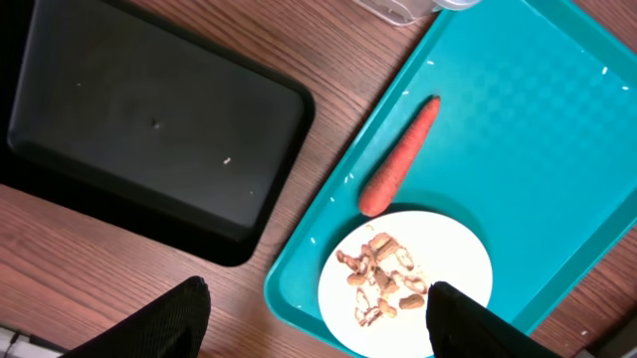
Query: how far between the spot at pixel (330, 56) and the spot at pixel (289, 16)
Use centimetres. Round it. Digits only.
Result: 5
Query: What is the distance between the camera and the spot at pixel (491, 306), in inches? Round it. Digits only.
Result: 15
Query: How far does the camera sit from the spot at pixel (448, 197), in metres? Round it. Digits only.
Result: 0.34
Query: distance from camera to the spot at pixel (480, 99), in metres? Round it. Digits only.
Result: 0.31
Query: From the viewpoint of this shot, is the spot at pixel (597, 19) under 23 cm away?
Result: No
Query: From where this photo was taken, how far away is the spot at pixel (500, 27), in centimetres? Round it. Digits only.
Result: 29
